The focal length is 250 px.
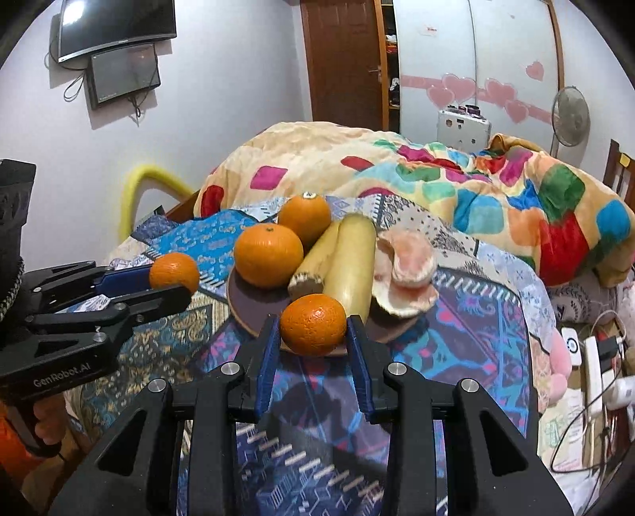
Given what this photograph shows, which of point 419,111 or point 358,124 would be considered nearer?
point 419,111

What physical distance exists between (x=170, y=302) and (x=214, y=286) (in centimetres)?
13.2

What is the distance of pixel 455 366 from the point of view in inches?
6.20

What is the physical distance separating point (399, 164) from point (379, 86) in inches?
79.57

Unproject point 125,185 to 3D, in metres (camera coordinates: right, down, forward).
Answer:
(-0.969, -0.377, 0.924)

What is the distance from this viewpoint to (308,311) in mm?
111

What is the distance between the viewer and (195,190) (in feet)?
4.58

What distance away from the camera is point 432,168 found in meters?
0.59

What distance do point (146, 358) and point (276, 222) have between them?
14.45 inches

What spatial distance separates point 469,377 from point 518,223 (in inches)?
15.96

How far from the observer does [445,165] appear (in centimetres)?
71.8

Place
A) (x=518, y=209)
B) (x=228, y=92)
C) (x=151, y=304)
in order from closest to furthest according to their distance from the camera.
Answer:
(x=151, y=304) < (x=518, y=209) < (x=228, y=92)

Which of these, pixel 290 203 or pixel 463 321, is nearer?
pixel 463 321

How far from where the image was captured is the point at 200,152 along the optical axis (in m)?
1.35

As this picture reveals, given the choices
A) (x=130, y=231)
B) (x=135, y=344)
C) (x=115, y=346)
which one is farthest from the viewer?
(x=130, y=231)

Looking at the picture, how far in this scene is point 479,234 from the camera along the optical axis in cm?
40.1

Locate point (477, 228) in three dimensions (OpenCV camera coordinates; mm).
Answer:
(317, -60, 409)

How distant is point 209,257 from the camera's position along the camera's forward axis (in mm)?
299

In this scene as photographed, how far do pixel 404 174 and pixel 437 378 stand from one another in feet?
1.72

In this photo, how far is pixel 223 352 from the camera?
0.19 m

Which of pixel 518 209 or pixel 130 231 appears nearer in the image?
pixel 518 209

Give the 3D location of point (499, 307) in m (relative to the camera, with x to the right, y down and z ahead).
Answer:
(0.182, 0.048, 0.192)

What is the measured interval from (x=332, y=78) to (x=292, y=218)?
2606 mm
